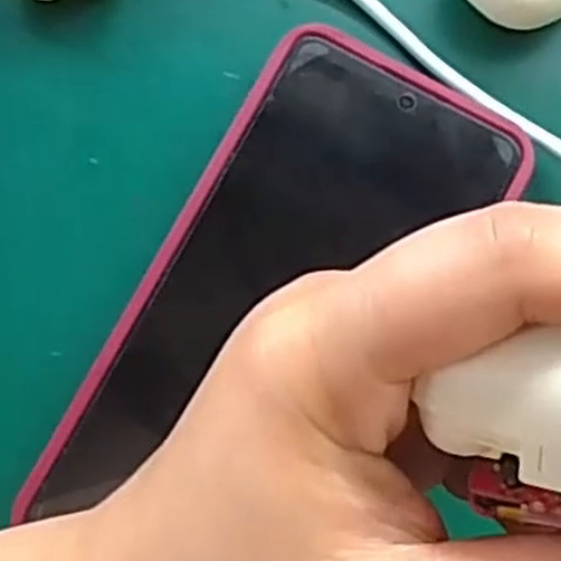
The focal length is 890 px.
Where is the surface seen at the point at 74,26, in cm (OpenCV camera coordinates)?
(-6.4, -7.9, 27.0)

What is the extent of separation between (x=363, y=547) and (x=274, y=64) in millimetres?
149

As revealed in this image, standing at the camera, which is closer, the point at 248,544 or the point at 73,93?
the point at 248,544

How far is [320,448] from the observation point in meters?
0.14

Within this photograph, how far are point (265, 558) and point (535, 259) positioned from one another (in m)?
0.06

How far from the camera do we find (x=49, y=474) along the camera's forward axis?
9.28 inches

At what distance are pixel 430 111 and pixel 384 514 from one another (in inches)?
5.41

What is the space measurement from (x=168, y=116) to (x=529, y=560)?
0.551ft

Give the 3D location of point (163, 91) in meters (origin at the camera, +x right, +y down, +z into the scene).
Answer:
(-0.035, -0.057, 0.266)

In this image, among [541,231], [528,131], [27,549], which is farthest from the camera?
[528,131]

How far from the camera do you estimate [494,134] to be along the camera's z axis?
250 mm

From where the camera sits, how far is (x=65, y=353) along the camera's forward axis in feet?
0.83

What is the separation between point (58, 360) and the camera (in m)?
0.25

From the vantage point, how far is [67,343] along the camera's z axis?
0.26 metres

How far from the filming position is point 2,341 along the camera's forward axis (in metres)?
0.26

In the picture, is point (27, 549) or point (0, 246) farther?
point (0, 246)

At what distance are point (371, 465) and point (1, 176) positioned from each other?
16.2 cm

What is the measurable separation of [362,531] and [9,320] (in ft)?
0.48

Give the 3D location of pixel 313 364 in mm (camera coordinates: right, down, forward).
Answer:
(5, 13, 137)

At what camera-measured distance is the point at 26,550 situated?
0.595 feet

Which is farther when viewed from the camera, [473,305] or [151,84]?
[151,84]

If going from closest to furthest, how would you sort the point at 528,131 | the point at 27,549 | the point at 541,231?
the point at 541,231, the point at 27,549, the point at 528,131

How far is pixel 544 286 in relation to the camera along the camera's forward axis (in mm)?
126
